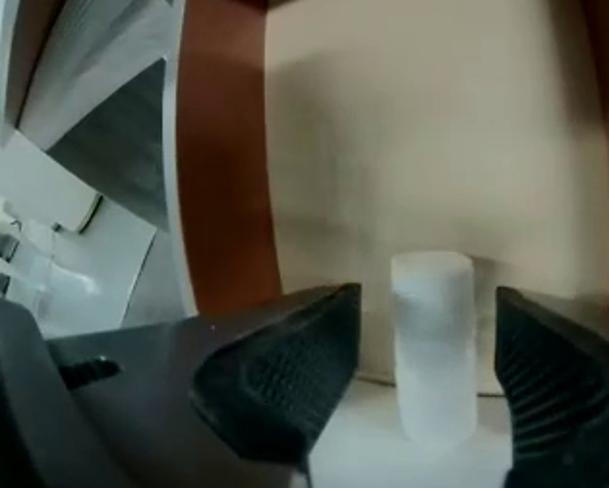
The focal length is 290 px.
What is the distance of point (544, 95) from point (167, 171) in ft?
0.514

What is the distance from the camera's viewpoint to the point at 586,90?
0.200ft

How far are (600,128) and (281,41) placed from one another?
6.24 inches

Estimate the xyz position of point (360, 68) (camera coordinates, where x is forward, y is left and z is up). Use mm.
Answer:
(113, -20, 76)

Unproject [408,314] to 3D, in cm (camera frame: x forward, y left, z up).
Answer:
(9.9, -3.4, -2.6)

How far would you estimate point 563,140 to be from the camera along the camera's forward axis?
0.072 m

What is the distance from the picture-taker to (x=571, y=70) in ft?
0.203

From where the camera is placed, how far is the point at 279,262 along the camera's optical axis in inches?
6.75

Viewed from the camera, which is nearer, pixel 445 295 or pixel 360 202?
pixel 445 295

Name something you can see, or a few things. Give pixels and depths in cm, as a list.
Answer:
- small white cylinder (434, 343): 9.8 cm
- pale floor (439, 126): 9.9 cm

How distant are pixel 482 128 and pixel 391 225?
5.7 centimetres

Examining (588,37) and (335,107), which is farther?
(335,107)

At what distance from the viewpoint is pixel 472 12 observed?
7.6 cm

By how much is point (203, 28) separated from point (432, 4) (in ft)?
0.342

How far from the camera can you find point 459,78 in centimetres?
8.9

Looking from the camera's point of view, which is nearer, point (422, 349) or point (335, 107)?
point (422, 349)

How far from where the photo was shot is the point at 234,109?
0.138m

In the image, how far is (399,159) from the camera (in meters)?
0.114
